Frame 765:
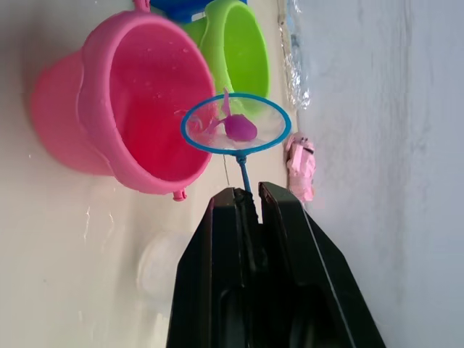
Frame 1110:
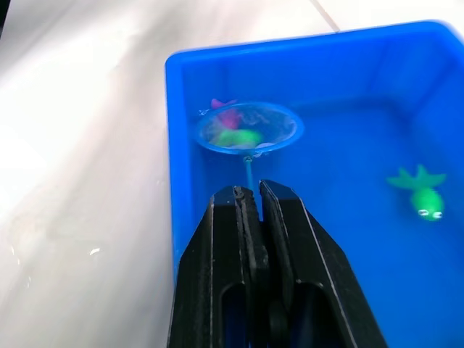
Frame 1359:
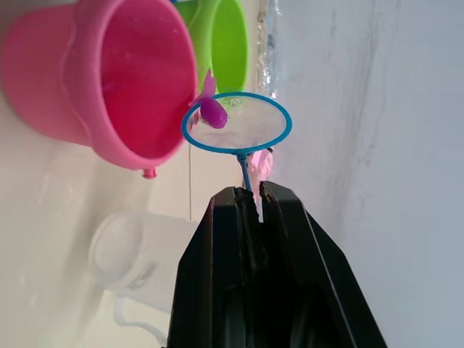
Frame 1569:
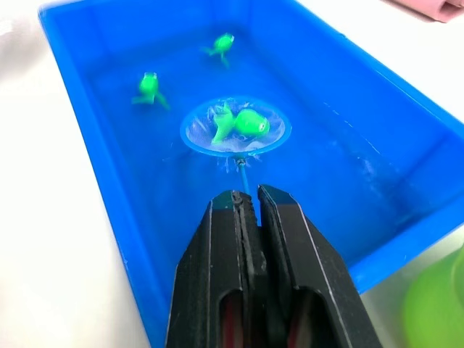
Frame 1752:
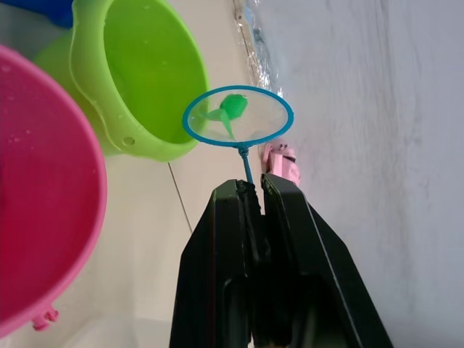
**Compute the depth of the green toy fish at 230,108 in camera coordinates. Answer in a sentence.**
From the look of it, the green toy fish at 230,108 is 0.199 m from the camera.

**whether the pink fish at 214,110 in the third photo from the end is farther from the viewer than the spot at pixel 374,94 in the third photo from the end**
No.

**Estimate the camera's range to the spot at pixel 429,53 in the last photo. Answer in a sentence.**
Looking through the camera, the spot at pixel 429,53 in the last photo is about 0.552 m away.

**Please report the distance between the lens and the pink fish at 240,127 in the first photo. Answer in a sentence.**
The distance from the camera to the pink fish at 240,127 in the first photo is 0.185 m.

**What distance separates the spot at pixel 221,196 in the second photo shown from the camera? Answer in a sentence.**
The spot at pixel 221,196 in the second photo shown is at a depth of 0.079 m.

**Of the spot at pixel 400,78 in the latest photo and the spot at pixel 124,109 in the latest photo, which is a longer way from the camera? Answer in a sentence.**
Between the spot at pixel 400,78 in the latest photo and the spot at pixel 124,109 in the latest photo, the object deeper in the scene is the spot at pixel 400,78 in the latest photo.

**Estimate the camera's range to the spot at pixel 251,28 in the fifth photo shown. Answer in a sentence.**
The spot at pixel 251,28 in the fifth photo shown lies at roughly 0.599 m from the camera.

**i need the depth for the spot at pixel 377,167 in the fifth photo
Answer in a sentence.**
The spot at pixel 377,167 in the fifth photo sits 0.693 m from the camera.

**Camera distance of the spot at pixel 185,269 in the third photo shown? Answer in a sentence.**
From the look of it, the spot at pixel 185,269 in the third photo shown is 0.066 m from the camera.

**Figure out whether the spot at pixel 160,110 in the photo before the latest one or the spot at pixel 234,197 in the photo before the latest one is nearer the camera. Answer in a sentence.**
Between the spot at pixel 234,197 in the photo before the latest one and the spot at pixel 160,110 in the photo before the latest one, the lens is nearest to the spot at pixel 234,197 in the photo before the latest one.

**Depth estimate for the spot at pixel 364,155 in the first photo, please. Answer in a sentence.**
The distance between the lens and the spot at pixel 364,155 in the first photo is 0.757 m.

